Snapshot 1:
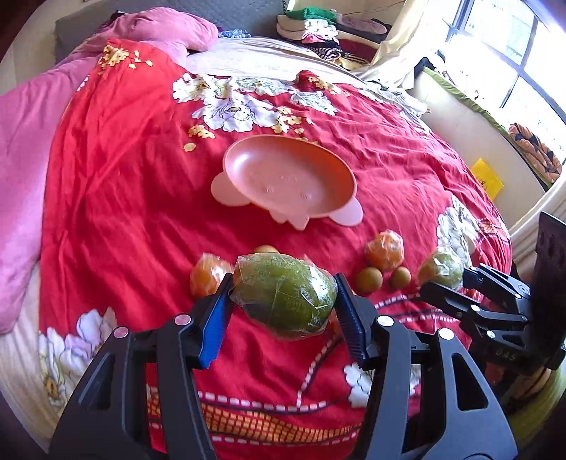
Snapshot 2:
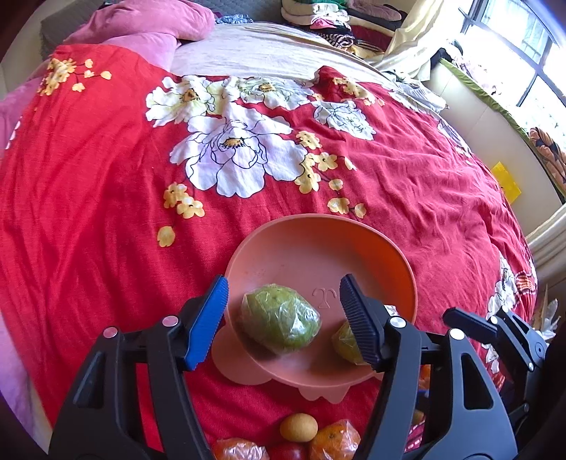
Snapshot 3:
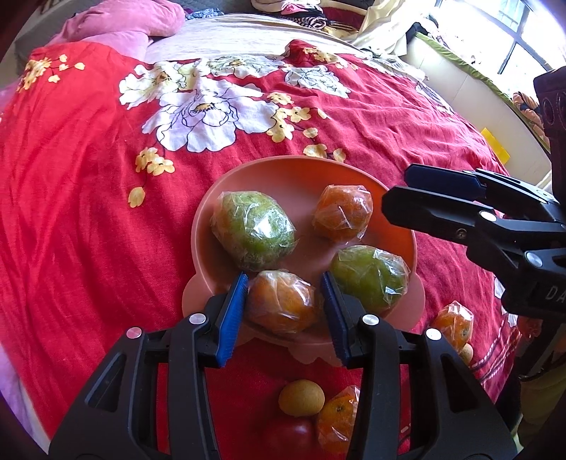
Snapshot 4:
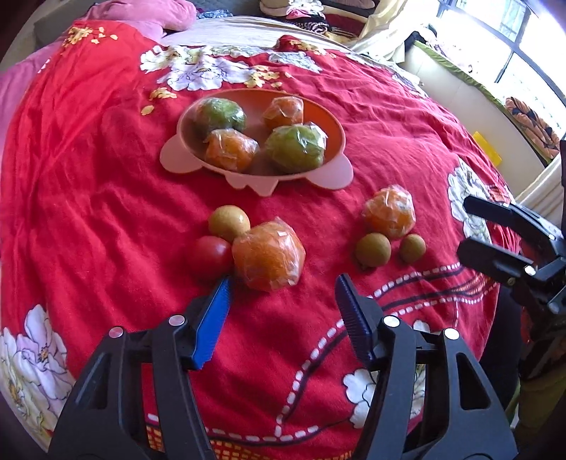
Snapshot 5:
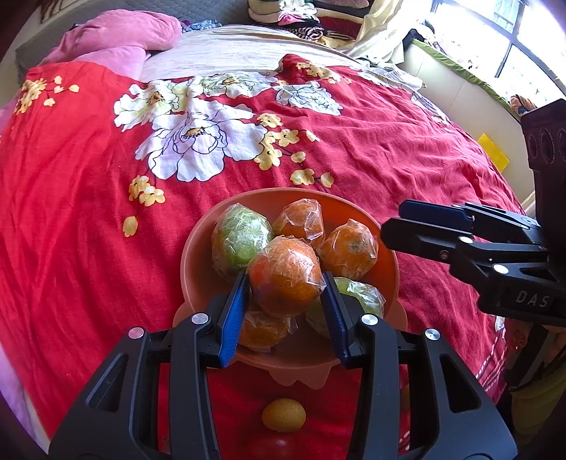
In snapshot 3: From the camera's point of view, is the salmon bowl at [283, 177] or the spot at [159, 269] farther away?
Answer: The salmon bowl at [283, 177]
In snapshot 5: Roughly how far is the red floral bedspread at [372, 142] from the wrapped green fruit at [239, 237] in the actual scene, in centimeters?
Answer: 21 cm
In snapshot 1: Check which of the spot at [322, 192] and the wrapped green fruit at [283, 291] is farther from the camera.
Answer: The spot at [322, 192]
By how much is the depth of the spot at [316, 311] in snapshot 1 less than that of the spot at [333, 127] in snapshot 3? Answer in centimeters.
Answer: 11 cm
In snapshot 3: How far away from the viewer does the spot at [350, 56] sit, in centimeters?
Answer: 42 cm
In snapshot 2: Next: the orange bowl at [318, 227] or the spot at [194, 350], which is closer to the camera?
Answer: The spot at [194, 350]
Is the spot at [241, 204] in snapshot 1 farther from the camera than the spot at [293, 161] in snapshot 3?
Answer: Yep
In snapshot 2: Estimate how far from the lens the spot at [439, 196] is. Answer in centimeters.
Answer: 25 cm
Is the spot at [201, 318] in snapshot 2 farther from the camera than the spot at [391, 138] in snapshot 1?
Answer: Nope
